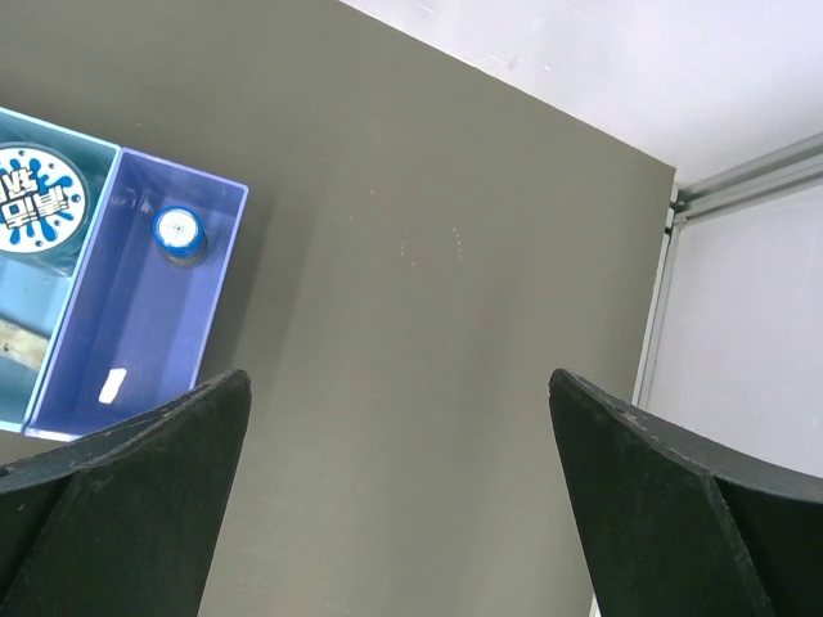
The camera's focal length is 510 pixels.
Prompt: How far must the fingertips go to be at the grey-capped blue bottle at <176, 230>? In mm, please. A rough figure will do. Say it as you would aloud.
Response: Two hundred fifteen millimetres.

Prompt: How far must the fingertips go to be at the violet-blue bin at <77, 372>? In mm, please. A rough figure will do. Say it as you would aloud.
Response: Two hundred sixty-eight millimetres.

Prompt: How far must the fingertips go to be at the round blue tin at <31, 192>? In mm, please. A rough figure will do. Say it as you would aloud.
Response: Two hundred fifty-five millimetres.

